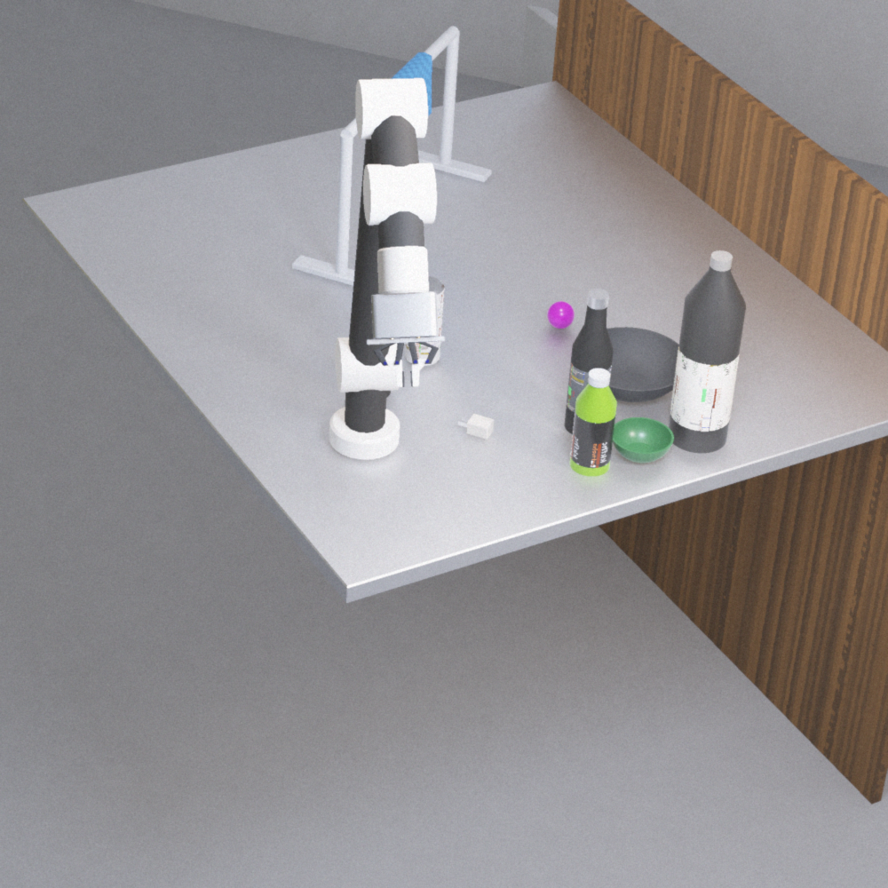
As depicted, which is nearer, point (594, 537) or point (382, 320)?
point (382, 320)

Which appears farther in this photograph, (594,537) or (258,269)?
(594,537)

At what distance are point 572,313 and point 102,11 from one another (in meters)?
3.008

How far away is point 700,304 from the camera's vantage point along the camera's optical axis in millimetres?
3720

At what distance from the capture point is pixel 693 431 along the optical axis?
3828 millimetres

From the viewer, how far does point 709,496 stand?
15.343 feet

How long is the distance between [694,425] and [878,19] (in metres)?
2.560

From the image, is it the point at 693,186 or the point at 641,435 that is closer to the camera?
the point at 641,435

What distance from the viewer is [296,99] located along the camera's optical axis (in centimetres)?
641.2

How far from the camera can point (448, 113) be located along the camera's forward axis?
4427 mm

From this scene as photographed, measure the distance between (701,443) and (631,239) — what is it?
607 mm

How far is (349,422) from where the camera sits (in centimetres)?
378.3

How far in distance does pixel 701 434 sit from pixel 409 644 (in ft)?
3.543

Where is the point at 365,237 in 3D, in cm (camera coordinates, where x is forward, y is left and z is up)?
(354.0, 10.6, 27.8)

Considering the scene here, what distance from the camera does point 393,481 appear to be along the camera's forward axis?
3748 mm

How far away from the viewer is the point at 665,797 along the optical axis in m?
4.450

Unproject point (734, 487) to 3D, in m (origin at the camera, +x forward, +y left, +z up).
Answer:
(4.595, -0.509, -0.075)

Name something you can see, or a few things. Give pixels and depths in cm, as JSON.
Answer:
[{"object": "plug", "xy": [478, 425], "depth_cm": 383.7}]
